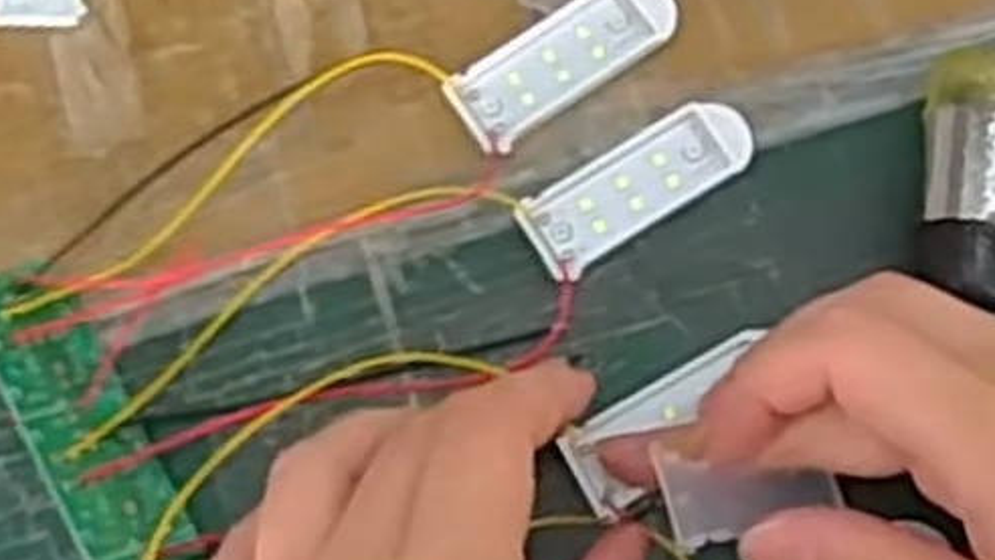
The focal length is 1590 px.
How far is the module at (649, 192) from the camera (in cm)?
37.5
